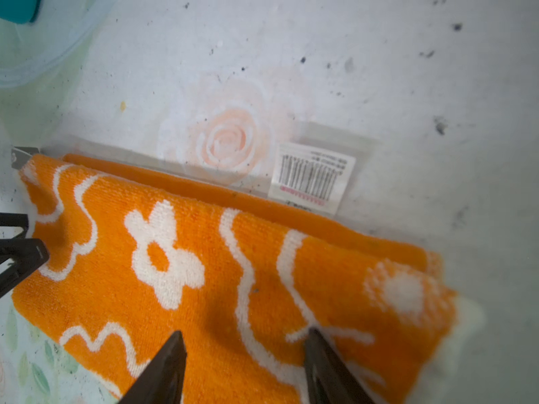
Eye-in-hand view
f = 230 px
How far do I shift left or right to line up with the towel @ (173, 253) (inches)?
1.3 in left
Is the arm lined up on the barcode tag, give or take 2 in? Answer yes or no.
no
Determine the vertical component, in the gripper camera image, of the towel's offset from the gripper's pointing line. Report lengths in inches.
0.9 in up
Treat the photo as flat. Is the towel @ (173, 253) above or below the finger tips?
above
